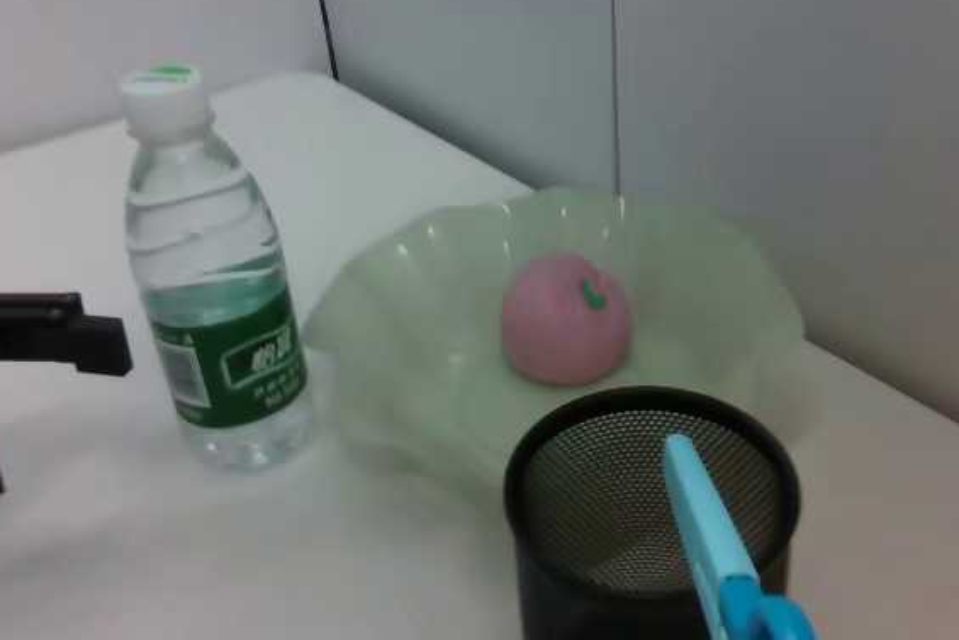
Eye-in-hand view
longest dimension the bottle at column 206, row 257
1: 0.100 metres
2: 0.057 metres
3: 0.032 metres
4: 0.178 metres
4
